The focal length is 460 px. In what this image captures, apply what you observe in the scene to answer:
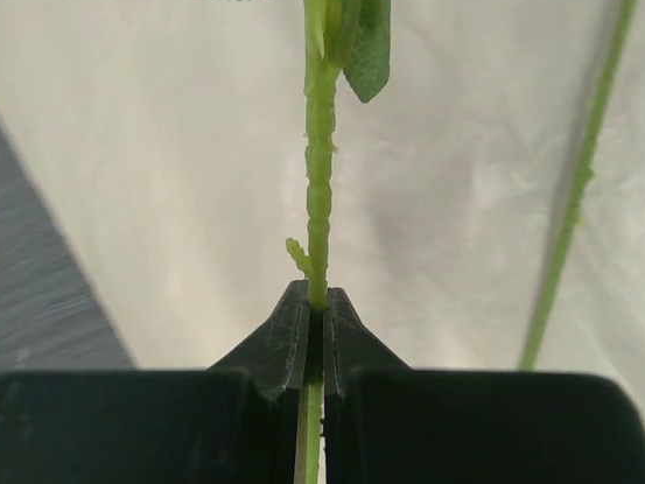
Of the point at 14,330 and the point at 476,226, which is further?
the point at 14,330

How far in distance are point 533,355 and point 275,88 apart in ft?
0.575

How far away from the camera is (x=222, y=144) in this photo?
24.7 cm

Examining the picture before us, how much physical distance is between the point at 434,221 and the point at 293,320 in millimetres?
116

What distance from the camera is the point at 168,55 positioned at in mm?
253

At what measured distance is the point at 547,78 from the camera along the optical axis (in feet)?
0.597

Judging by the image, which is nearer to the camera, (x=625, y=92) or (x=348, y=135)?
(x=625, y=92)

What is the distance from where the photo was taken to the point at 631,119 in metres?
0.173

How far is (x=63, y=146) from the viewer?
0.300 meters

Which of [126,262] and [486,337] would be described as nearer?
[486,337]

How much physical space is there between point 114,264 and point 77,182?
2.35 inches

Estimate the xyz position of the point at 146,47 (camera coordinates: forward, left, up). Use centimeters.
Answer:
(25.9, 10.0, 11.1)

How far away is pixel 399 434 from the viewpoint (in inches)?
1.36

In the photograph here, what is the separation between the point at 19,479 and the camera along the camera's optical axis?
1.17 inches

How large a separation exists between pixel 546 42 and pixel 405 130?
6.5cm

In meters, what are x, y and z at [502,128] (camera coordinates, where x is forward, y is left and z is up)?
(0.191, -0.076, 0.048)

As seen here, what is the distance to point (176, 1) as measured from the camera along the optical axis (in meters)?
0.245

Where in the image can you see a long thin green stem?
(320, 175)
